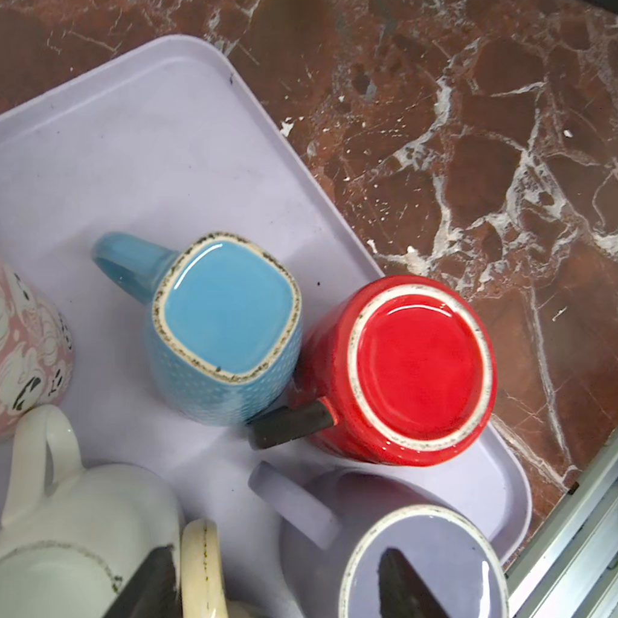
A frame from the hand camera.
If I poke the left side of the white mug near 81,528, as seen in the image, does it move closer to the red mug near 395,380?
Yes.
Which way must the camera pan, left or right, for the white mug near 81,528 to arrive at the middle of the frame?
Left.
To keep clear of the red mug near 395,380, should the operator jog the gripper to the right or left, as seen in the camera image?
Left.
